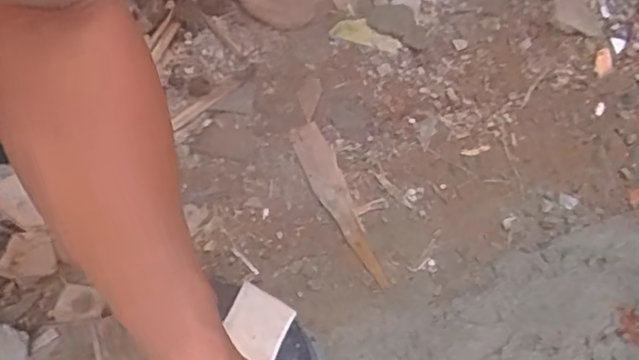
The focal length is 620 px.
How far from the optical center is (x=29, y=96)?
0.320m

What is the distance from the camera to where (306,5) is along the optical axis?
3.603ft

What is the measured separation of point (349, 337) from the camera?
2.487 feet

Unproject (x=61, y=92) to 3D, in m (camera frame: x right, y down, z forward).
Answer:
(-0.125, -0.042, 0.317)

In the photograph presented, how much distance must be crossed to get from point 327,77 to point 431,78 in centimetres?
17.7

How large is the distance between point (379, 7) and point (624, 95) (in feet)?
1.470

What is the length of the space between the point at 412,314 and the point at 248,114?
403 mm

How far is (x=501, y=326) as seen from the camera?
2.511ft

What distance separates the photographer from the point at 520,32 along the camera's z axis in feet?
3.633

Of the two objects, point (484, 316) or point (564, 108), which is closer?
point (484, 316)

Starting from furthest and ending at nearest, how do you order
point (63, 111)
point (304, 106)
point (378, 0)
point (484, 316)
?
point (378, 0) > point (304, 106) > point (484, 316) > point (63, 111)

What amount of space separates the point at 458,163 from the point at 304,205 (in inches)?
9.87

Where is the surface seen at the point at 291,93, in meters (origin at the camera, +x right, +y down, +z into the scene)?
(-0.043, -0.135, 0.984)

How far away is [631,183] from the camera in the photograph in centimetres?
91.9

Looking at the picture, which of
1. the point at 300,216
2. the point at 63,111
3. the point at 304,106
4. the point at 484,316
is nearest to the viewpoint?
the point at 63,111

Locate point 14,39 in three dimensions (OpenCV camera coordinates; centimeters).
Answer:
(-14.7, -6.8, 31.7)

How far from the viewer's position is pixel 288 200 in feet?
2.927

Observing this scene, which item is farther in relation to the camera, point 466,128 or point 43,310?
point 466,128

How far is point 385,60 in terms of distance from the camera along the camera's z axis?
40.30 inches

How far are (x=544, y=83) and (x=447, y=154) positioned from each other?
25.0 cm

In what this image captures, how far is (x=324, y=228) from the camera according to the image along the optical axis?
2.838ft

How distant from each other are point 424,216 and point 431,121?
172 millimetres

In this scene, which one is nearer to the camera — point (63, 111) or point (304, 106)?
point (63, 111)
